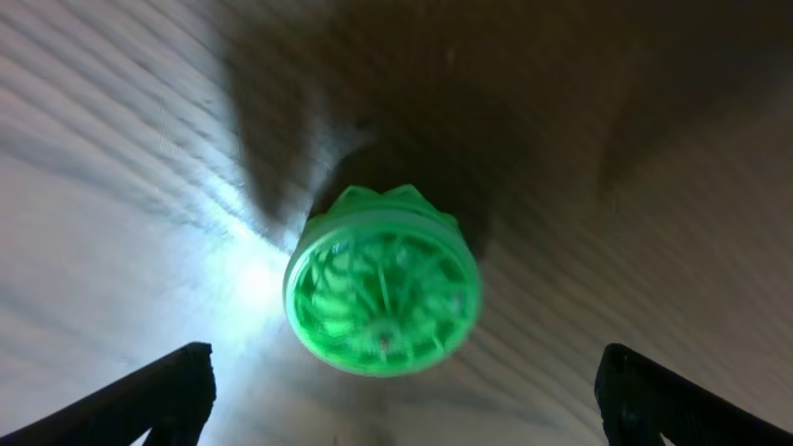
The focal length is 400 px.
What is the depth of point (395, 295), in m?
0.101
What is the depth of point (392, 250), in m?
0.097
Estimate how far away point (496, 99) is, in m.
0.105
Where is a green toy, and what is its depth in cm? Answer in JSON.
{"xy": [384, 285], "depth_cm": 9.9}
